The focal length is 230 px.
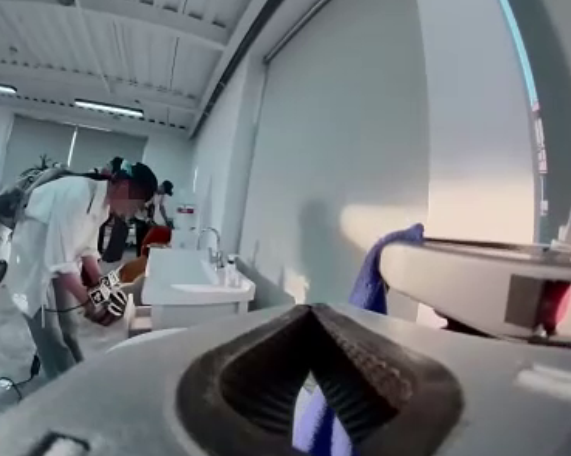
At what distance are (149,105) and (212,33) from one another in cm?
214.0

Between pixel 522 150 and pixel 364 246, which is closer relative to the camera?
pixel 522 150

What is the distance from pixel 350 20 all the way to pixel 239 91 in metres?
1.24

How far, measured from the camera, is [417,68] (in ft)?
1.88

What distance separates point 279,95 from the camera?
1.50 meters

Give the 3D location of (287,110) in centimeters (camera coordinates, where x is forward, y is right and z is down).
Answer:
(135.5, 0.0, -73.9)

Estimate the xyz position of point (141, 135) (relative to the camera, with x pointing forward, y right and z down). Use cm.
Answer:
(366.4, -260.5, -157.9)

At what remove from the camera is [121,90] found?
290.7 centimetres

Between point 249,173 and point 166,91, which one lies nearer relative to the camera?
point 249,173

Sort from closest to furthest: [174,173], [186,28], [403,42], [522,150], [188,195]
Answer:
[522,150] → [403,42] → [186,28] → [188,195] → [174,173]

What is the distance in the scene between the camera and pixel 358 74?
0.81m

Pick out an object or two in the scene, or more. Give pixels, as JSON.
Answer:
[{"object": "cloth", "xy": [370, 263]}]

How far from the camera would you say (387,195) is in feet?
2.22

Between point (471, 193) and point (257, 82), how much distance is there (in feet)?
6.60

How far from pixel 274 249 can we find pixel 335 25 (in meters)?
1.31

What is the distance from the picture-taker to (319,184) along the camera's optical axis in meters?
1.00

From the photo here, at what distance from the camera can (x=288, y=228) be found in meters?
1.20

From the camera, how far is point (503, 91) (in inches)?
9.59
